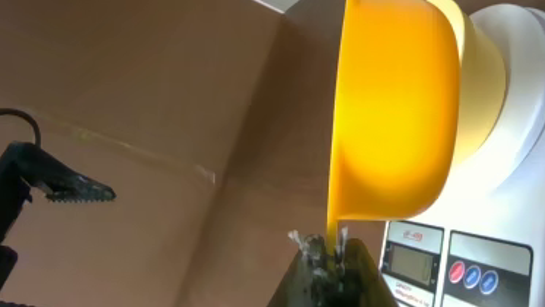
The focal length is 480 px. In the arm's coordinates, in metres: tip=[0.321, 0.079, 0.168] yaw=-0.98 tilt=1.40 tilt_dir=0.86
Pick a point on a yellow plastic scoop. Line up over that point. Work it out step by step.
Yellow plastic scoop: pixel (395, 123)
Going straight down, the gripper lands: below the image
Error right in the image ≈ 0.016 m
Error up in the image ≈ 0.026 m
Image right, in the arm's axes = (cos(yaw), sin(yaw)) = (cos(-0.98), sin(-0.98)) = (0.557, -0.830)
Image up, in the arm's axes = (-sin(yaw), cos(yaw)) = (0.830, 0.557)
Move = error right · image right + error up · image up = 0.016 · (0.557, -0.830) + 0.026 · (0.830, 0.557) = (0.030, 0.001) m
Goal = tip + move = (0.321, 0.079) + (0.030, 0.001) = (0.351, 0.080) m
Length of the move = √(0.030² + 0.001²) = 0.030 m
Already lined up (within 0.02 m)? 0.030 ≥ 0.02, so no
